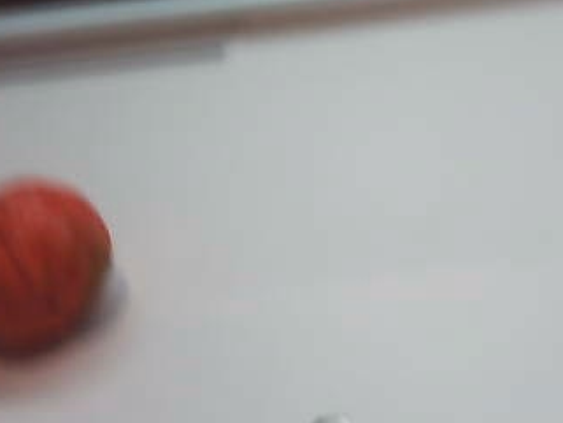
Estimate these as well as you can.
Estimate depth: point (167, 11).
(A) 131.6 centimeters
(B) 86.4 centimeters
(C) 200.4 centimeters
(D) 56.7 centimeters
B
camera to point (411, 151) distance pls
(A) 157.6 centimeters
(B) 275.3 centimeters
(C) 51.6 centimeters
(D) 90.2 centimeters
C
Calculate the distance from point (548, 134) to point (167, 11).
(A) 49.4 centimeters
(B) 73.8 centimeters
A
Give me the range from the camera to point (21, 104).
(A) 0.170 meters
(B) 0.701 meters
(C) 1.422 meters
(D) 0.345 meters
B
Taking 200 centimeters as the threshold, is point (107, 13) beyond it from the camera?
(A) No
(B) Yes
A
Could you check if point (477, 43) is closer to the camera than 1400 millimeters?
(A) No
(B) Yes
B
